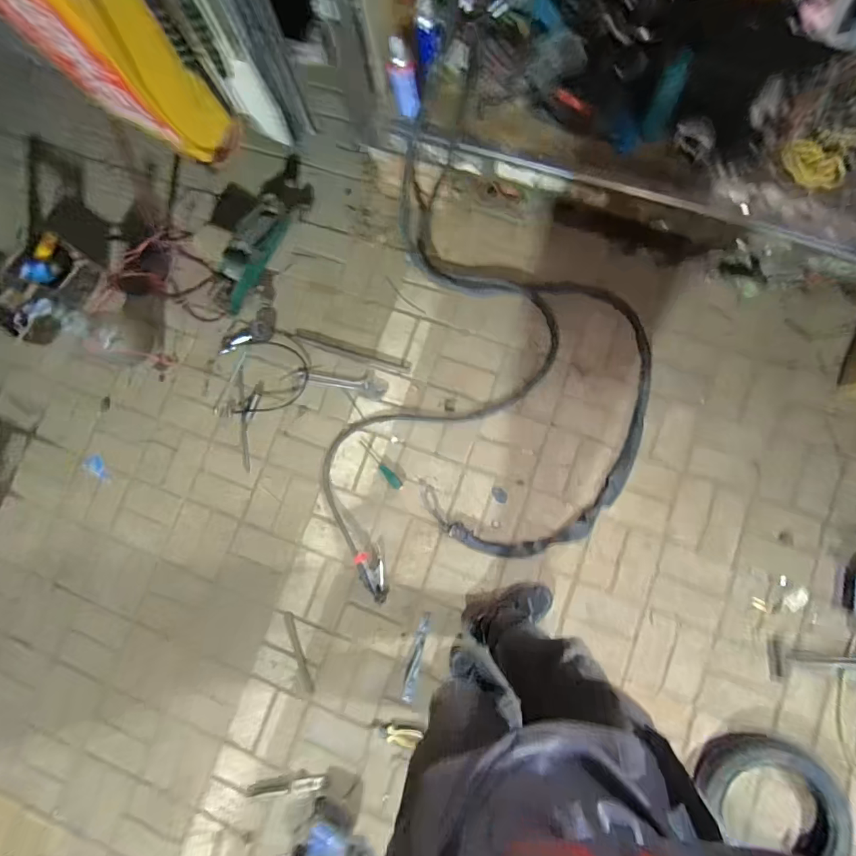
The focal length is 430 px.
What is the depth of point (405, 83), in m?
0.976
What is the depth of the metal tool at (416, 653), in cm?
119.0
